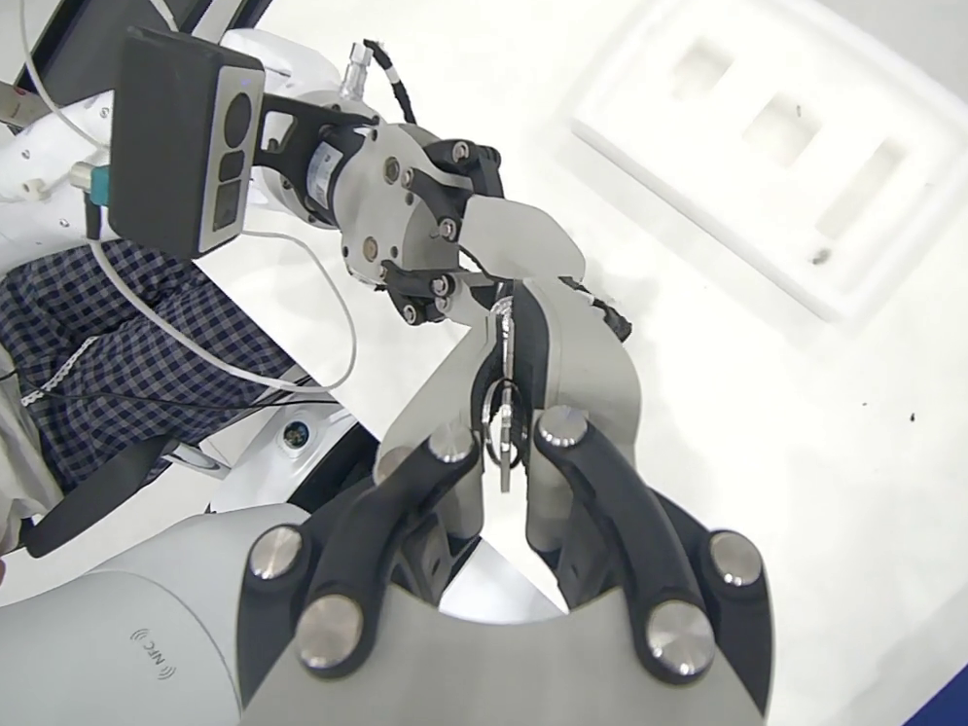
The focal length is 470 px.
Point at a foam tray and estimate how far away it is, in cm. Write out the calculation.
Location: (781, 139)
Opposite edges: (637, 19), (932, 239)
Size in the image = √((932 - 637)² + (239 - 19)²) = 368 px
Actual size ≈ 33.9 cm
Depth = focal length × actual size / size in the image = 470 × 33.9 / 368 = 43.3 cm
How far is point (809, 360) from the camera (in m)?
0.423
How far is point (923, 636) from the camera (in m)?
0.399
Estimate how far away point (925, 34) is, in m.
0.961
